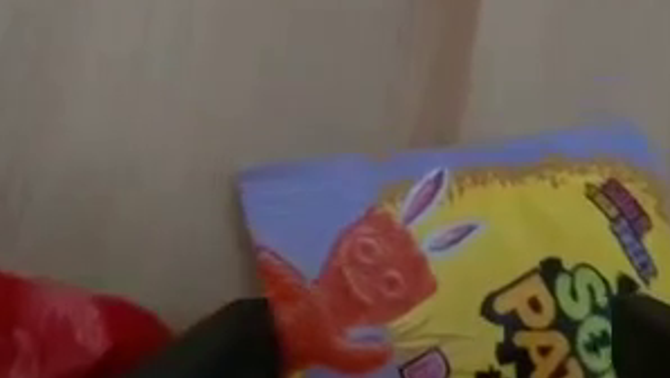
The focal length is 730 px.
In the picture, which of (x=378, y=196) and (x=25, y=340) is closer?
(x=25, y=340)

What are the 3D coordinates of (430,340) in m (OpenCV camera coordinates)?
(0.014, 0.022, 0.106)

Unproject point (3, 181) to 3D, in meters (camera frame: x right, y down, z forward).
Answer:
(-0.041, -0.001, 0.091)

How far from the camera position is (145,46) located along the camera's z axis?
9.8cm

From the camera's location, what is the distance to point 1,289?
0.276ft

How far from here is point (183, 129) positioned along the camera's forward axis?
99 mm

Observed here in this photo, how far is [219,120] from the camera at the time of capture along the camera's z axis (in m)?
0.100

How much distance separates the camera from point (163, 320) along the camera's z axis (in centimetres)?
9.5

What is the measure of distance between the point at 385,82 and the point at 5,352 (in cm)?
6.2

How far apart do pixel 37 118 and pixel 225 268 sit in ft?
0.100

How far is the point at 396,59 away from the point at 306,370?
47 millimetres

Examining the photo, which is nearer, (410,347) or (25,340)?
(25,340)

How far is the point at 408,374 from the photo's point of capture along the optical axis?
104mm

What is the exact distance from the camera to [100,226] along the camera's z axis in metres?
0.094

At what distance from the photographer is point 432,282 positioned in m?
0.107

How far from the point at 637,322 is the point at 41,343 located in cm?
7.4

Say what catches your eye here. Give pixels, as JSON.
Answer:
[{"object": "yellow packet", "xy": [484, 365]}]
